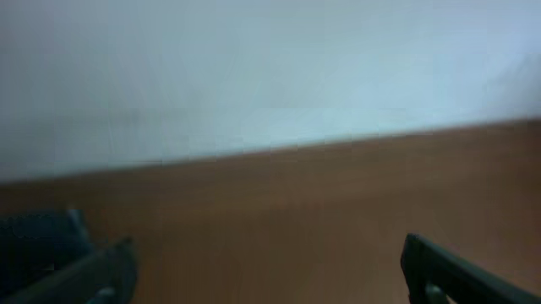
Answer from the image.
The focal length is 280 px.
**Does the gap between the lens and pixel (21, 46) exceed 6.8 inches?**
yes

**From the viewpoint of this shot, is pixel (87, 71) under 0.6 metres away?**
yes

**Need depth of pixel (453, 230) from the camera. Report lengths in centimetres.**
From the lens, pixel (453, 230) is about 49.4 centimetres away.

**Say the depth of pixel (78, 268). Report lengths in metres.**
The camera is separated from pixel (78, 268) by 0.069 metres.

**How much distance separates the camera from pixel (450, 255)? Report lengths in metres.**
Pixel (450, 255) has a depth from the camera of 0.074 metres.

